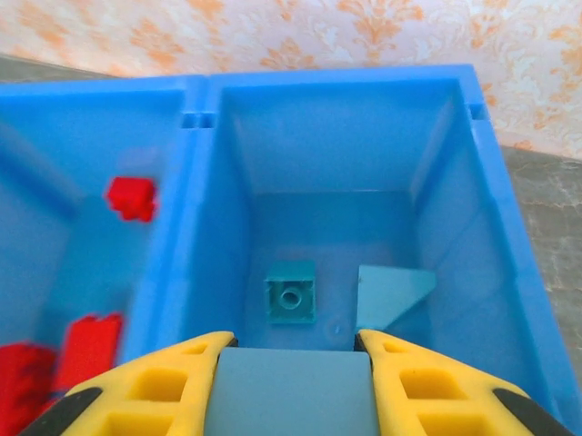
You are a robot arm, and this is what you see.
(1) Is the small teal one-stud brick @ column 291, row 292 less than 10cm away from where the picture was taken? Write 1 for yes and 0 for no.
Solution: 0
(2) Depth reading at the light blue brick @ column 286, row 395 (centimetres)?
Solution: ~7cm
(3) does the spot at pixel column 336, row 384 exceed 4cm in distance from the camera
Write 1 for yes and 0 for no.
Solution: 1
(4) Is the spot at pixel column 53, row 401 farther from the camera than the spot at pixel column 332, row 396? Write 1 for yes and 0 for no.
Solution: 1
